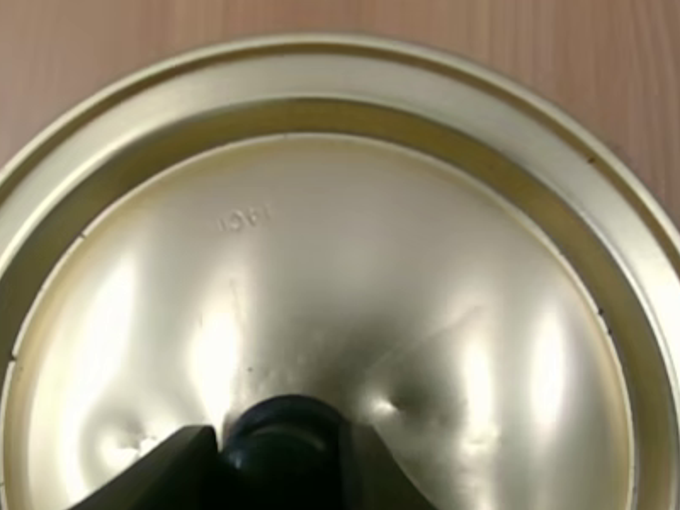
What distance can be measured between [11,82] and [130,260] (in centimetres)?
18.9

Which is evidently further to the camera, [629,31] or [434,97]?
[629,31]

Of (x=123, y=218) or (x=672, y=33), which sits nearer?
(x=123, y=218)

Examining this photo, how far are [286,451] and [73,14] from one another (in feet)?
0.843

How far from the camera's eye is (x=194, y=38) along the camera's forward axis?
0.928ft

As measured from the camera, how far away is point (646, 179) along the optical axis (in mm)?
233

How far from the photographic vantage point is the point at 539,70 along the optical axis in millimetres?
247

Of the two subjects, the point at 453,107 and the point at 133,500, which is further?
the point at 453,107

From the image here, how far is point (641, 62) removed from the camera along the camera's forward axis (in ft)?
0.786

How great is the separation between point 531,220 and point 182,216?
8.1cm

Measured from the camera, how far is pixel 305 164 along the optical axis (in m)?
0.158

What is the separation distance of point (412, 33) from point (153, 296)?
6.25 inches

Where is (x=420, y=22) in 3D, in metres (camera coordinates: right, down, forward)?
(0.031, -0.090, 0.261)

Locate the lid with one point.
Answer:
(473, 305)

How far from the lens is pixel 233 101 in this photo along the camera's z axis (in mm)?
153

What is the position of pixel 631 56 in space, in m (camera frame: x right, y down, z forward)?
(0.106, -0.072, 0.241)

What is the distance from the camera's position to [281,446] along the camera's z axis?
11.3cm

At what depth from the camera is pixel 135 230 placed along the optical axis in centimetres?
16.0
